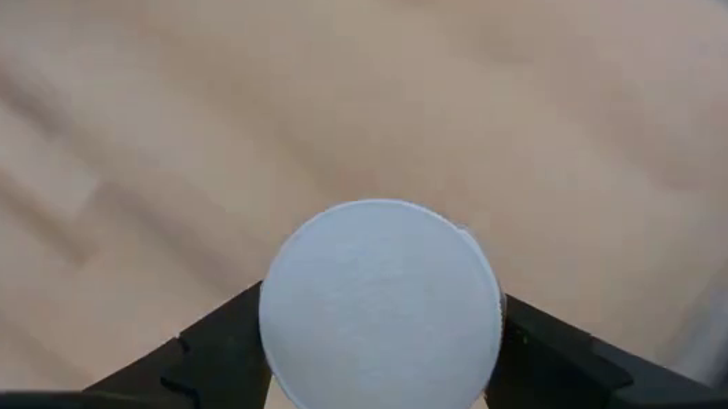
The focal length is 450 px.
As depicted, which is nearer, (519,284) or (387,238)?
(387,238)

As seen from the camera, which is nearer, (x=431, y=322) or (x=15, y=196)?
(x=431, y=322)

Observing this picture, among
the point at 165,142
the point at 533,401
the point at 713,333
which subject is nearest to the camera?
the point at 533,401

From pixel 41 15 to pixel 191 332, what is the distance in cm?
20.3

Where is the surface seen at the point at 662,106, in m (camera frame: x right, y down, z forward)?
(0.129, -0.042, 0.203)

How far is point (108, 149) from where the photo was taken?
1.114 ft

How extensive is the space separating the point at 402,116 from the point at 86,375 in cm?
31.7

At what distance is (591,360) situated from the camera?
6.9cm

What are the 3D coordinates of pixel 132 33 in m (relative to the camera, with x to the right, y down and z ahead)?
(-0.105, -0.077, 0.198)

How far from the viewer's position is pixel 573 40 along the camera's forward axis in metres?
0.203

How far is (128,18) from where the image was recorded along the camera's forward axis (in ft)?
0.650

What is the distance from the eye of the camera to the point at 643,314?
7.74 inches

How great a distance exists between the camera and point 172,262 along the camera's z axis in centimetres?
33.6

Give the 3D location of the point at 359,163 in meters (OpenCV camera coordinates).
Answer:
(-0.002, -0.018, 0.197)

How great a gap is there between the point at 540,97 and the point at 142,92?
6.92 inches

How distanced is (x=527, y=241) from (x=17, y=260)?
37.0cm

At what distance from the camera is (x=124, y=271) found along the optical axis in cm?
33.4

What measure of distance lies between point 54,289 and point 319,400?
1.121 feet

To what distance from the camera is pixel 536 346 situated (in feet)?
0.251

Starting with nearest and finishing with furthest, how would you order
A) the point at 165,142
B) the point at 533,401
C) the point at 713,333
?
the point at 533,401
the point at 165,142
the point at 713,333

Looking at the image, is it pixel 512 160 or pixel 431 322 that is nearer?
pixel 431 322

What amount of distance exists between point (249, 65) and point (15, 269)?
0.928 feet

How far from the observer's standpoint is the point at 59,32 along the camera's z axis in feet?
0.646
